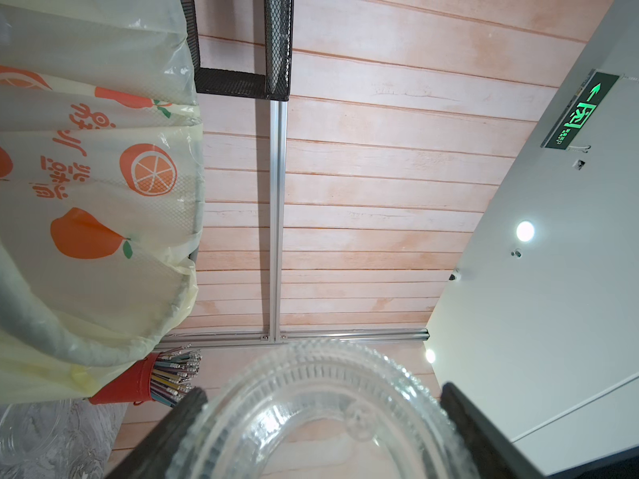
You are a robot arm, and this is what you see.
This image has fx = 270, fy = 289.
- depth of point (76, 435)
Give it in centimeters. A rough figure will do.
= 50
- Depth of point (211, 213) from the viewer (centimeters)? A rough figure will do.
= 61
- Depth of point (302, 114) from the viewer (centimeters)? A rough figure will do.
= 51
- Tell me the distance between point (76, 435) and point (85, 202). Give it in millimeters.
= 499
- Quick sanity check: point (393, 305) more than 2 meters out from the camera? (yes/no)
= No
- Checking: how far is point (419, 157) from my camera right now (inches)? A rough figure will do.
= 23
